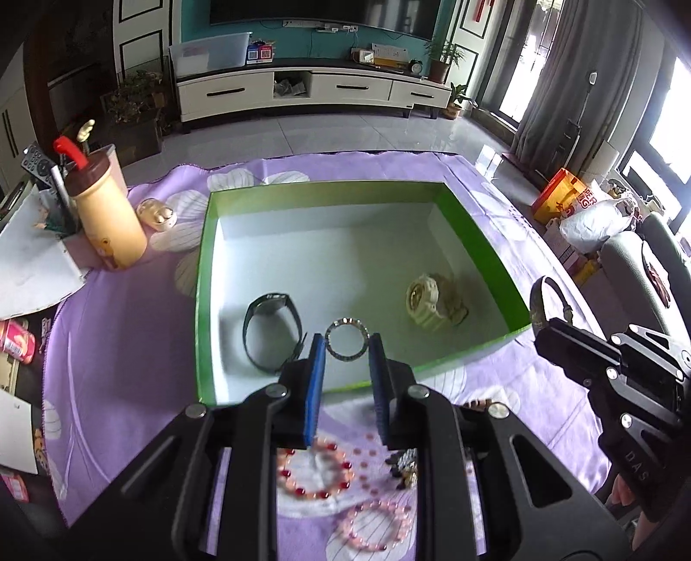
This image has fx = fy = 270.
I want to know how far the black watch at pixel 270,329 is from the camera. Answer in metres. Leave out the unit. 0.239
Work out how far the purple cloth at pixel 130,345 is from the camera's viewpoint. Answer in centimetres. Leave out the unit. 19.8
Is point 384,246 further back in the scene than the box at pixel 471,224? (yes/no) yes
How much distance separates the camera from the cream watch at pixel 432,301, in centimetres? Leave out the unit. 23.8
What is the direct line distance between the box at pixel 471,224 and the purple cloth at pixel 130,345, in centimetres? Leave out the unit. 39.2
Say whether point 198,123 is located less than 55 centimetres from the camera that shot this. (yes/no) no
